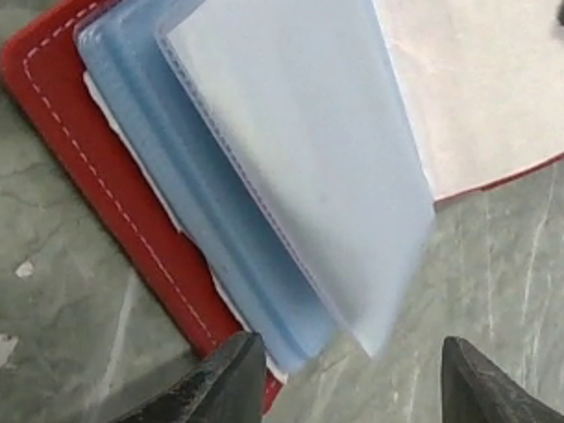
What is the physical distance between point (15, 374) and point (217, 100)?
6.1 centimetres

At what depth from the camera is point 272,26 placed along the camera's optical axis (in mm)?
146

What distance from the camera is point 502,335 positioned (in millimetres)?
298

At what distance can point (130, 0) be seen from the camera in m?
0.132

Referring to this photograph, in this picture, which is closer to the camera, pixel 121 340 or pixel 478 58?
pixel 121 340

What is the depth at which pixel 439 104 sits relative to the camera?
0.631ft

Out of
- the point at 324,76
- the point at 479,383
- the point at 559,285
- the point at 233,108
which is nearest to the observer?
the point at 479,383

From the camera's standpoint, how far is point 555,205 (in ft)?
1.113

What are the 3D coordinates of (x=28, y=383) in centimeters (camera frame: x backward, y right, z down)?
(-13.6, -4.6, 3.2)

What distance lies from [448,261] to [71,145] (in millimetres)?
159

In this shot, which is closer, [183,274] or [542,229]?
[183,274]

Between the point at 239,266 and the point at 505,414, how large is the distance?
7.4cm

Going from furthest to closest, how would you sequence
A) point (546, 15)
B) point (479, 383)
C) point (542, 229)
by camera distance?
point (542, 229) > point (546, 15) > point (479, 383)

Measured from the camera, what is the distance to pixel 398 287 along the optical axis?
18.5 cm

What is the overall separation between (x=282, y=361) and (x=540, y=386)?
0.699 feet

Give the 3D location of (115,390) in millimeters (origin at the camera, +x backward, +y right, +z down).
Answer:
(-150, -34, 37)

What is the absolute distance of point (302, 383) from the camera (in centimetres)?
19.6

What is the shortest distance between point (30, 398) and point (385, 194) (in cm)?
9.3

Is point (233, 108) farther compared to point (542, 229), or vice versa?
point (542, 229)

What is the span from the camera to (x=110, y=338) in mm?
149

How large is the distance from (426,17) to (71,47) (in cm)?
8.8

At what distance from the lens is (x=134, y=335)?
154mm

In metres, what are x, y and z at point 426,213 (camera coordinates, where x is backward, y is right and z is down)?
(-0.202, 0.041, 0.001)
